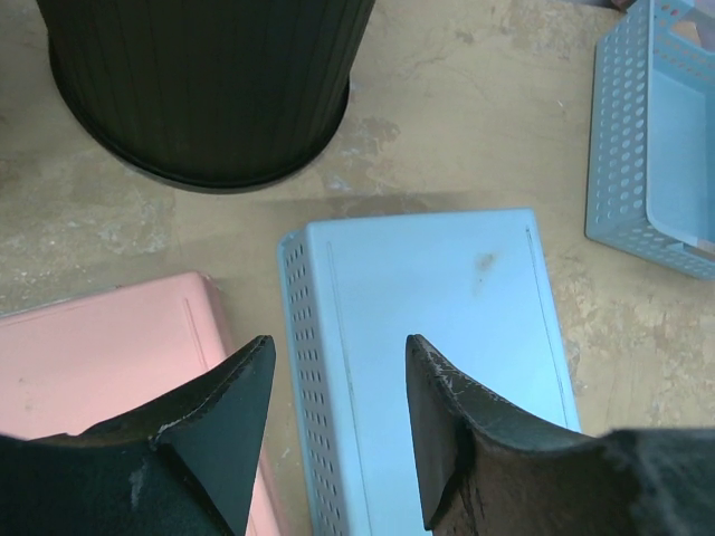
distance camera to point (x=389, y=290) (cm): 29.8
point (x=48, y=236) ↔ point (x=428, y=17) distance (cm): 41.5
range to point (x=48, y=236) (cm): 31.1
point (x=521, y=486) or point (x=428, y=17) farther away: point (x=428, y=17)
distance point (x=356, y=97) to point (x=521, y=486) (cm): 41.3
